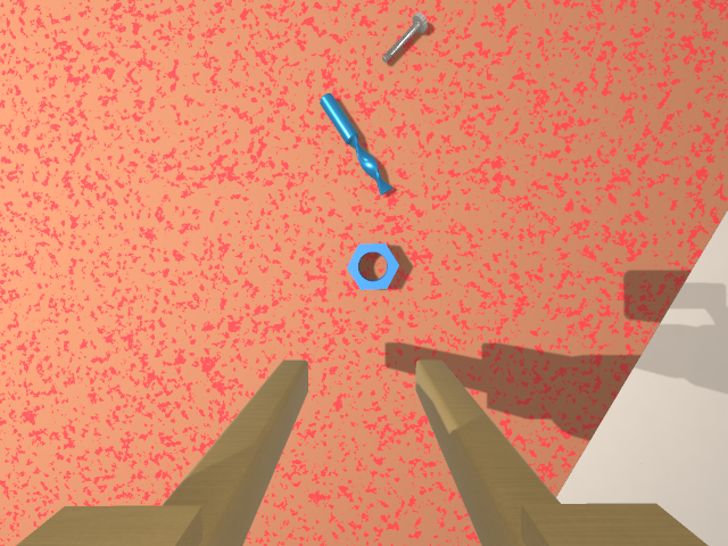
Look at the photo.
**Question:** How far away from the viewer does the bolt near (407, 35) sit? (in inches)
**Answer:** Close to 8.1 inches.

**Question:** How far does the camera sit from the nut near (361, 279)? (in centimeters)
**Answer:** Roughly 20.6 centimeters from the viewpoint.

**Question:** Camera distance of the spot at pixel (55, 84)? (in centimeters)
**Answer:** Its depth is about 22.7 centimeters.

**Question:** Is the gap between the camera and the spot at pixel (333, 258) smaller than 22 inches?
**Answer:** yes

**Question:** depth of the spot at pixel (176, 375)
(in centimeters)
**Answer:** Around 23.3 centimeters.

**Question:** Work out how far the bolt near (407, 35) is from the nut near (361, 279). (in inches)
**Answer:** 6.9 inches

